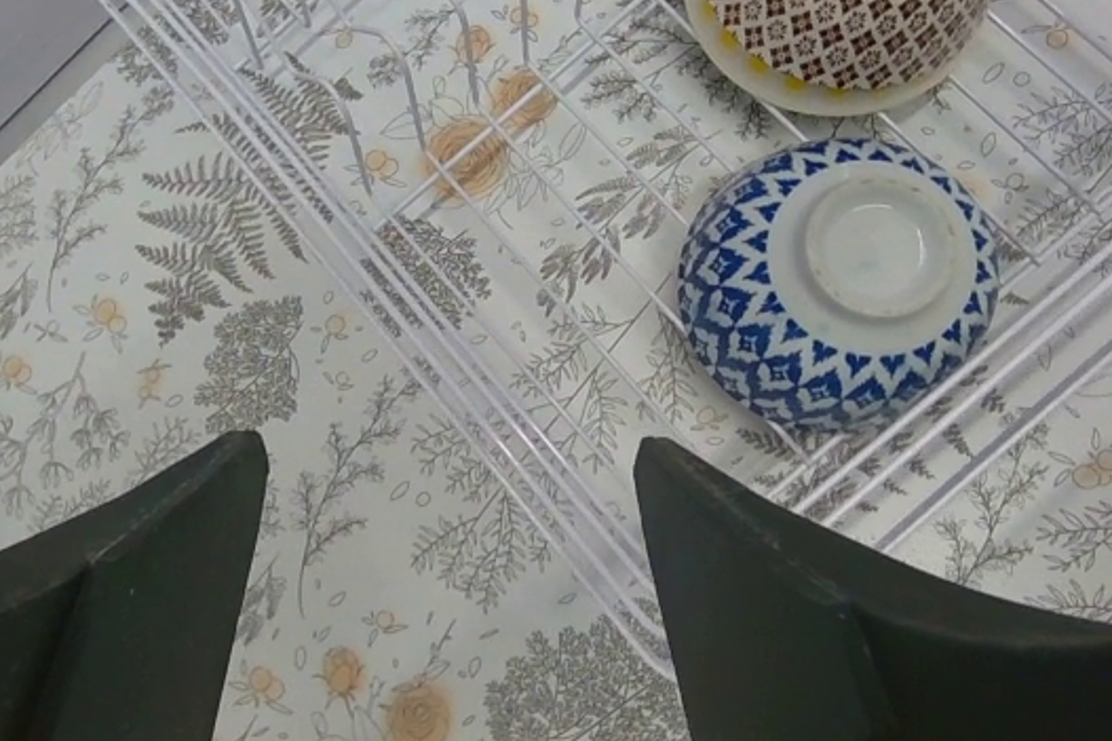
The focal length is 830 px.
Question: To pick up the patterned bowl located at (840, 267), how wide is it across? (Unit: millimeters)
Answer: Roughly 107 mm.

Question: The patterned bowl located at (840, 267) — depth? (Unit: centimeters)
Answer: Around 27.5 cm.

